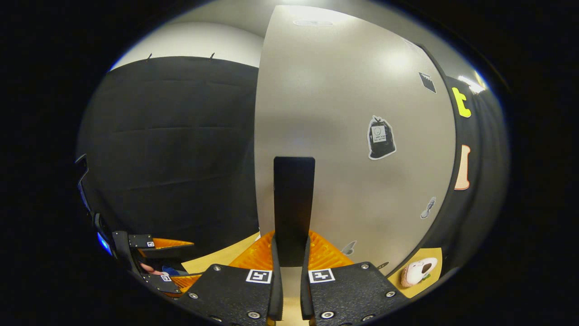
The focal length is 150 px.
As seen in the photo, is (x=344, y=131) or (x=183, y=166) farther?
(x=183, y=166)

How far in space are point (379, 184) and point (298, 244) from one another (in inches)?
4.25

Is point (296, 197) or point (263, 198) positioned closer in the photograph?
point (296, 197)

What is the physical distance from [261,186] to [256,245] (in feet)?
0.211

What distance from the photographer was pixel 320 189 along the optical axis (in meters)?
0.145

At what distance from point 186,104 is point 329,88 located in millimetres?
568

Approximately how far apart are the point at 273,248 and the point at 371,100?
0.620ft

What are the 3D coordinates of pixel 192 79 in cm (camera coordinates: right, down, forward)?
(-38.2, -38.5, 37.2)

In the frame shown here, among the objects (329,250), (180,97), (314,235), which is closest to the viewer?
(329,250)

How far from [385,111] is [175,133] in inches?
23.76

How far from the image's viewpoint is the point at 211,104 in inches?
20.26

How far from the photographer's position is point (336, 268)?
6.3 centimetres

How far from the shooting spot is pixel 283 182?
0.107 meters

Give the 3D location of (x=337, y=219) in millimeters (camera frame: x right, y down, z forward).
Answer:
(53, 66, 145)

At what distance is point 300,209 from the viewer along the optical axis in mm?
109

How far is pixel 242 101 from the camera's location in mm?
611

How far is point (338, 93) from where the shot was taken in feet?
0.428

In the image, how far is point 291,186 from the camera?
107mm

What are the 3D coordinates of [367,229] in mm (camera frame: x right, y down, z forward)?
(93, 85, 140)

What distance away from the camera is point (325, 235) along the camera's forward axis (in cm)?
14.8

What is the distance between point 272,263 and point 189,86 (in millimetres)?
646

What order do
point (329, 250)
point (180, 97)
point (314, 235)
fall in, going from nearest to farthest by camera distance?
1. point (329, 250)
2. point (314, 235)
3. point (180, 97)

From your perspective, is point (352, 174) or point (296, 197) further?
point (352, 174)
